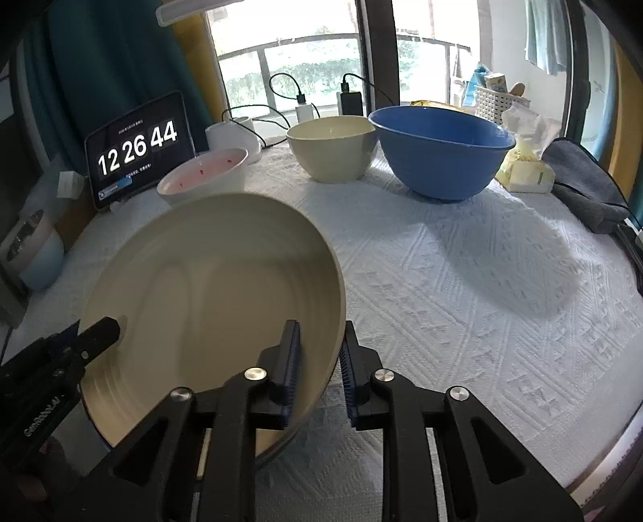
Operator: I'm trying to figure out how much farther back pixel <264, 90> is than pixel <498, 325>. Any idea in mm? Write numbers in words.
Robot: One thousand four hundred thirteen millimetres.
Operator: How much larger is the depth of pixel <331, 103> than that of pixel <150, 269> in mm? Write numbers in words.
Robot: One thousand five hundred thirty-five millimetres.
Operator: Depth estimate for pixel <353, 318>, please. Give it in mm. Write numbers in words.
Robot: One hundred sixty-four millimetres.
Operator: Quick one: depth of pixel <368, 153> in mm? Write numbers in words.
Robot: Two hundred sixty-three millimetres.
